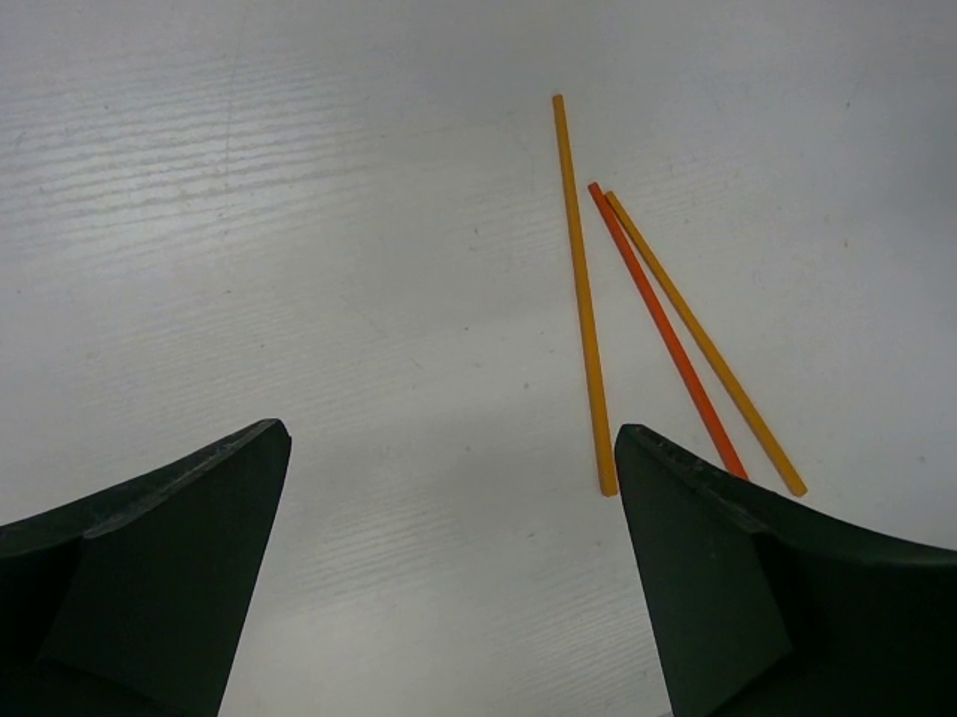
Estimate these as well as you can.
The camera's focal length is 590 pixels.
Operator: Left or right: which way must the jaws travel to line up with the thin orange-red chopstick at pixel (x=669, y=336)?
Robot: Right.
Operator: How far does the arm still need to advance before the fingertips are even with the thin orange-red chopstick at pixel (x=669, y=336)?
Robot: Something like 109 mm.
